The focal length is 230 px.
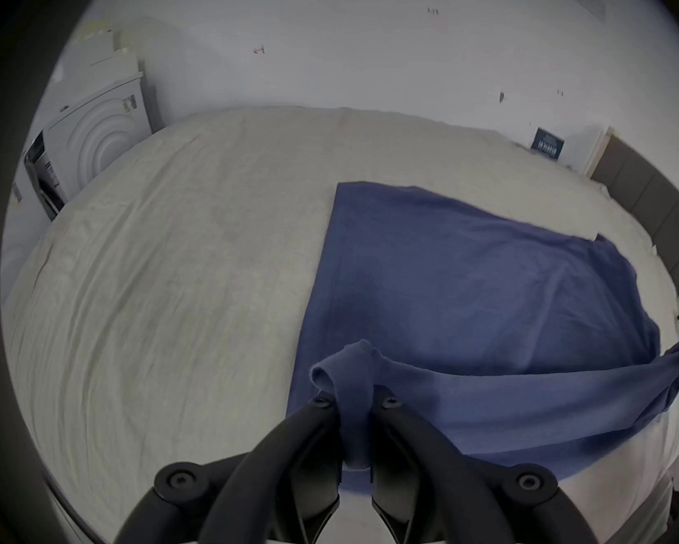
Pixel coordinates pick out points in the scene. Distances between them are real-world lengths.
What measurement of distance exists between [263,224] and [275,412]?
0.650 ft

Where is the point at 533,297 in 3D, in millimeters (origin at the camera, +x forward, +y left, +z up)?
(202, -219, -26)

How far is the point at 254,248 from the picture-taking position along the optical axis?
0.781ft

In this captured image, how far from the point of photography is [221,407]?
0.14 m

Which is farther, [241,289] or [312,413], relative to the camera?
[241,289]

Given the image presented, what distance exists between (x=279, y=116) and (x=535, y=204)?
716 millimetres

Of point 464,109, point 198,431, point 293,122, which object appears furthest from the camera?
point 464,109

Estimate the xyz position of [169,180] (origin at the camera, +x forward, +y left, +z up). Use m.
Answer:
(0.354, 0.330, 0.180)

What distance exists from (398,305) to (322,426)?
140 mm

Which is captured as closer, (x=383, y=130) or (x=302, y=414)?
(x=302, y=414)

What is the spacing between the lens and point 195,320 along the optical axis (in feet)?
0.61

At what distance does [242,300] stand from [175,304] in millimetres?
75

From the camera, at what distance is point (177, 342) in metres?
0.17

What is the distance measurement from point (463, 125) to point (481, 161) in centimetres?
50.7

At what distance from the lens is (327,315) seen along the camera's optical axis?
0.19 m

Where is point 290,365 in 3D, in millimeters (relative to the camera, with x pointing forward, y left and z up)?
(164, 38, -70)

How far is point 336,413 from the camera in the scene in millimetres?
81

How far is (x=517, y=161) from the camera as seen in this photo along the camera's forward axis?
1.604ft

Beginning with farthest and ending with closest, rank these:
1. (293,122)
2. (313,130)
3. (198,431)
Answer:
(293,122)
(313,130)
(198,431)

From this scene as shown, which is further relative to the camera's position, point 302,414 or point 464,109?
point 464,109

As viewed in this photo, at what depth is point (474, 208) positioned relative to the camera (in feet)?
0.93

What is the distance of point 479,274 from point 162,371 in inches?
12.72

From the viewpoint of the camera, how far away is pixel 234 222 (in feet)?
0.86
